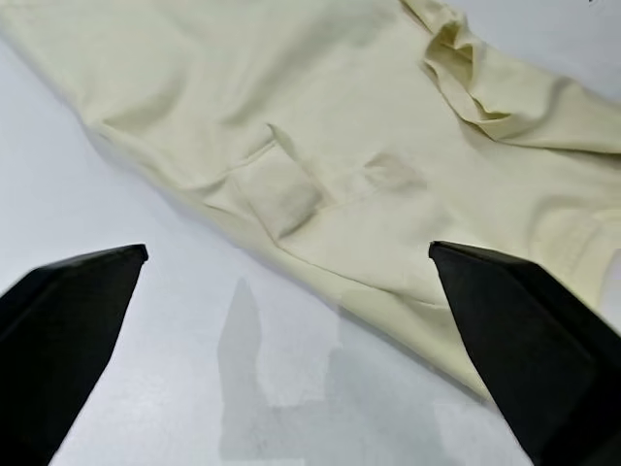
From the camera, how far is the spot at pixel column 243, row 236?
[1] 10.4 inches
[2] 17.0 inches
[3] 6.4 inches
3
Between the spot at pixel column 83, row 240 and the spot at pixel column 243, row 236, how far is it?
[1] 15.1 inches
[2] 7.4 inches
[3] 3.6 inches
3
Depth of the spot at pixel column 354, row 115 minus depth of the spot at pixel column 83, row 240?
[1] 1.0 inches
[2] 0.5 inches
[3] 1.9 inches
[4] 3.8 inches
3
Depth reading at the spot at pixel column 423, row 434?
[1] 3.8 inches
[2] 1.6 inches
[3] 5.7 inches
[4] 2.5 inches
3
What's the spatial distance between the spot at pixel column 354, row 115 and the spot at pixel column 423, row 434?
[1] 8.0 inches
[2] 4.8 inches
1
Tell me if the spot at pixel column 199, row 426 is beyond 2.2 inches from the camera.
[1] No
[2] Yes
2
